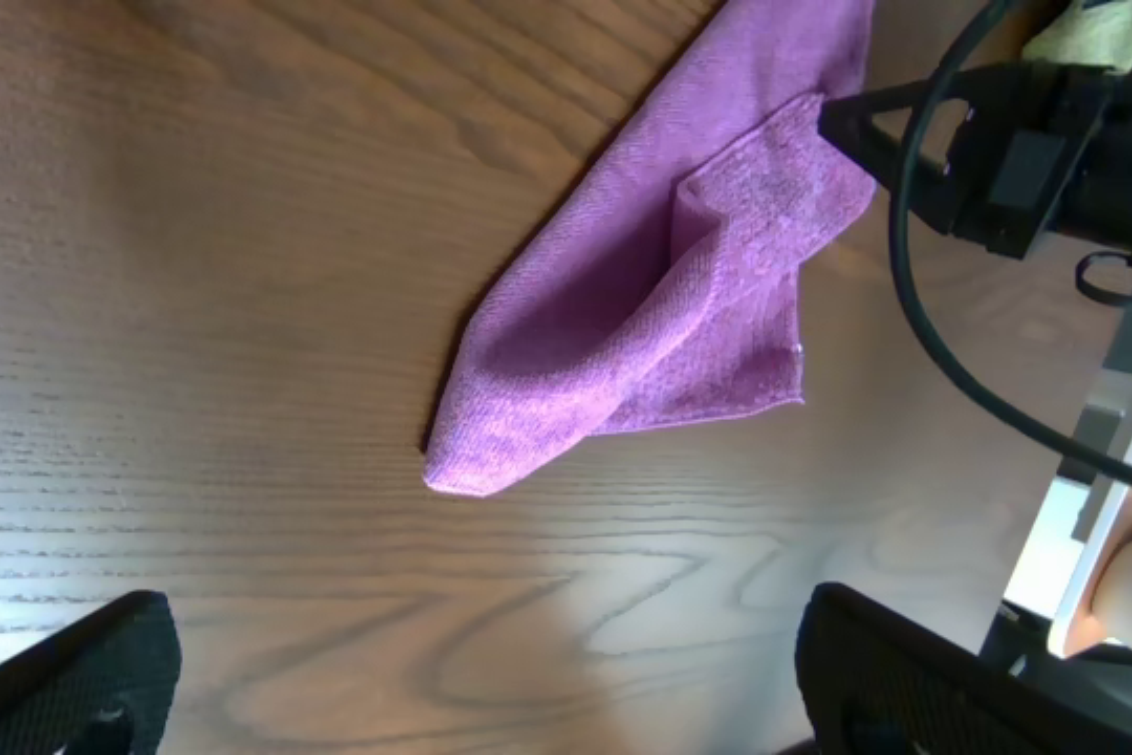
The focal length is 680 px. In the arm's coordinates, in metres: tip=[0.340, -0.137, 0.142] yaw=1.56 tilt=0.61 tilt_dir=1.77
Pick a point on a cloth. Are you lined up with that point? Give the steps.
Cloth: pixel (629, 334)
Where the gripper would land if it went straight down: (201, 350)
Error right in the picture: about 0.167 m
Error up in the picture: about -0.014 m (as if seen from straight overhead; perspective puts the point's pixel above the landing spot)
Picture right, in the arm's axes = (cos(yaw), sin(yaw)) = (cos(1.56), sin(1.56)) = (0.011, 1.000)
Picture up, in the arm's axes = (-sin(yaw), cos(yaw)) = (-1.000, 0.011)
Move = error right * picture right + error up * picture up = 0.167 * (0.011, 1.000) + (-0.014) * (-1.000, 0.011) = (0.016, 0.167) m
Target = tip + move = (0.340, -0.137) + (0.016, 0.167) = (0.356, 0.030) m
Length of the move = sqrt(0.016^2 + 0.167^2) = 0.168 m
Lined up (within 0.02 m)? 0.168 >= 0.02, so no
